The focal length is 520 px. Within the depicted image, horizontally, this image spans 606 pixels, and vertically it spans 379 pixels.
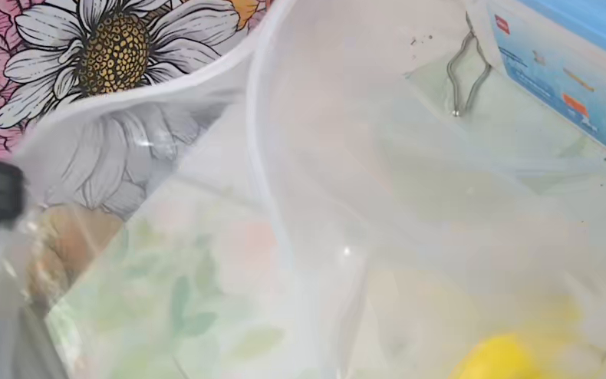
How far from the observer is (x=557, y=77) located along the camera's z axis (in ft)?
1.262

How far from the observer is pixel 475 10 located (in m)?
0.426

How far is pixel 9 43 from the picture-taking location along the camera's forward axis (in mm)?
523

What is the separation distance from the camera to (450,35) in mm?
545

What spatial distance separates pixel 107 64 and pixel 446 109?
1.254 feet

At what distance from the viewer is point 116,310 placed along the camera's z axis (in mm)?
580

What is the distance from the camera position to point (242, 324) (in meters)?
0.502

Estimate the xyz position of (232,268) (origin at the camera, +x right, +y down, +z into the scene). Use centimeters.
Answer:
(-6.9, 7.1, 53.6)

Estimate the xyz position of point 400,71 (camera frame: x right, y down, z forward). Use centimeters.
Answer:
(10.8, -12.2, 55.5)

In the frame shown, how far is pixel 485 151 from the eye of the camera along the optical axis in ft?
1.521

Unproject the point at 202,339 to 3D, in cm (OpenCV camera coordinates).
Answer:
(-9.4, 13.0, 51.5)

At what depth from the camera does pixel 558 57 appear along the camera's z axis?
35.6cm

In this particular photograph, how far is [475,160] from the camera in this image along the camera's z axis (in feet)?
1.526
